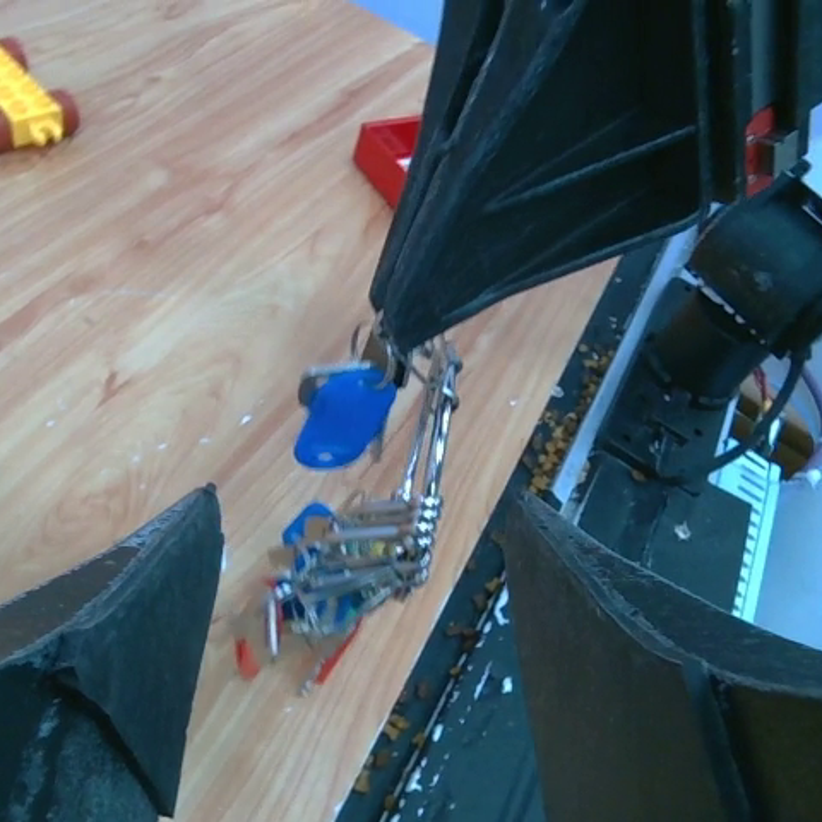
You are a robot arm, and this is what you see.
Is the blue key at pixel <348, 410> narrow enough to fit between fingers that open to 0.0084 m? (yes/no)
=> no
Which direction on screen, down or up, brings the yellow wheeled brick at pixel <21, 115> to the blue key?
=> down
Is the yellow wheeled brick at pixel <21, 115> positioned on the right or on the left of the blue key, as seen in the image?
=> left
